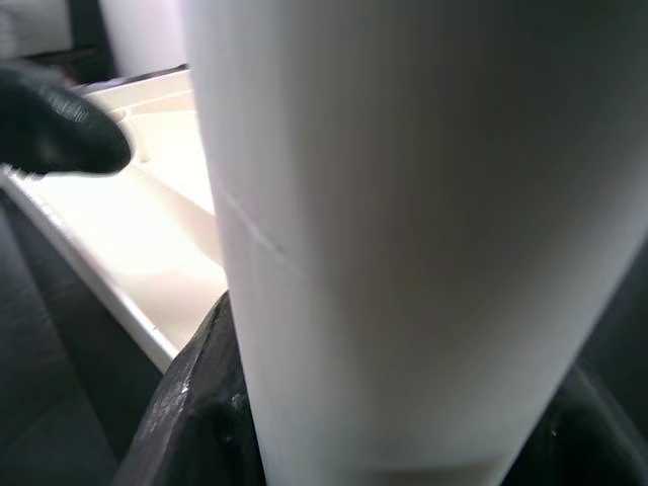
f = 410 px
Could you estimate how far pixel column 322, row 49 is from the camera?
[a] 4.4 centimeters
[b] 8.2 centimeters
a

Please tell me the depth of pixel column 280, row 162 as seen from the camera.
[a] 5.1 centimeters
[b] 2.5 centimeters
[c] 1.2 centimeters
a

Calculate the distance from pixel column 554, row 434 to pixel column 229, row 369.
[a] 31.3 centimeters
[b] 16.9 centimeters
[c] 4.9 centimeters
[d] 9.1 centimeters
c

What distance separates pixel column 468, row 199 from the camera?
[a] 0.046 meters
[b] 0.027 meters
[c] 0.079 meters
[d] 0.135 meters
a

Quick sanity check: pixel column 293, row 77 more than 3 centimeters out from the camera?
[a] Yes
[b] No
a

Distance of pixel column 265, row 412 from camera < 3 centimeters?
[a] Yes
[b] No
b

